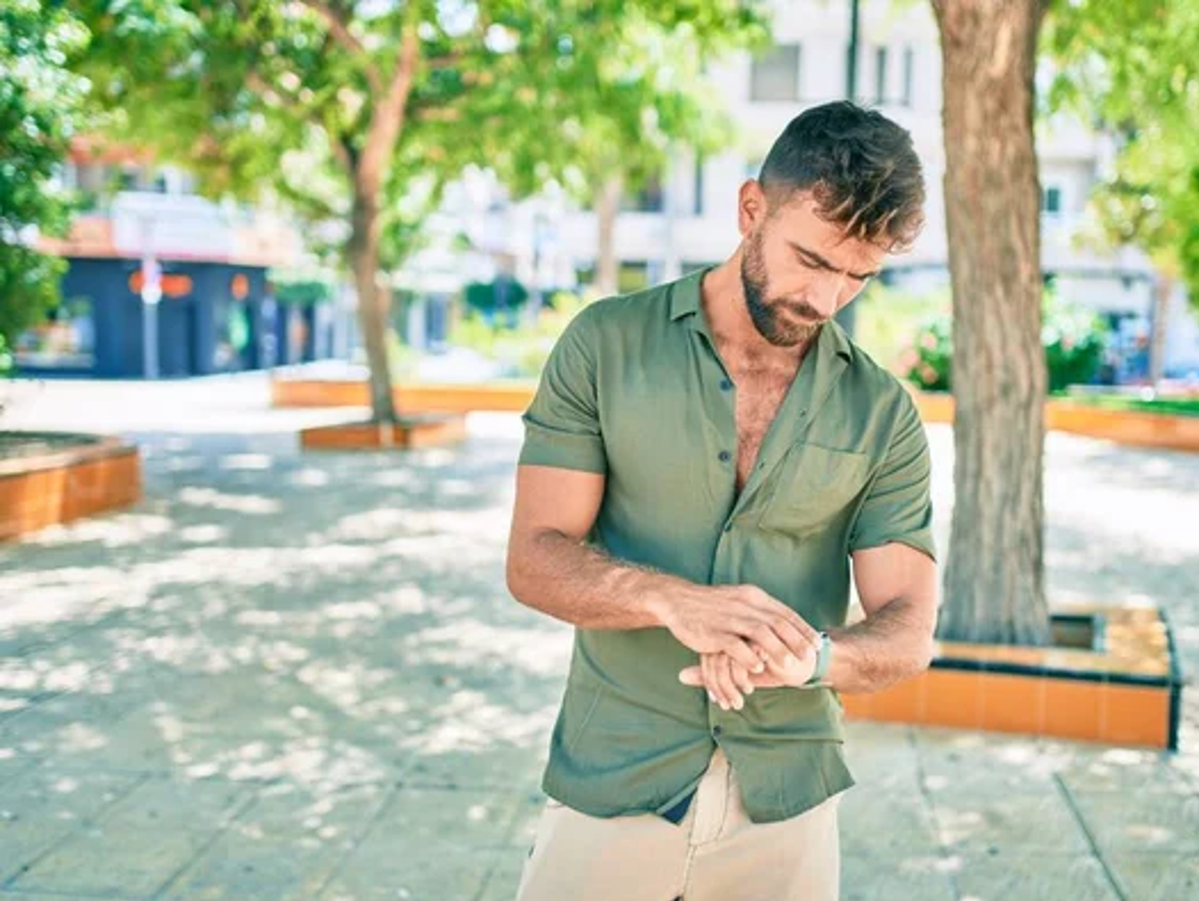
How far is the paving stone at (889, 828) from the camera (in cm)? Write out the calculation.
Edge pixels: (841, 824), (930, 824)
Actual size: about 30.1 cm
Size in pixels = 930 - 841 = 89 px
Focal length: about 1430 px
Depth = focal length * actual size / size in pixels = 1430 * 30.1 / 89 = 483.6 cm
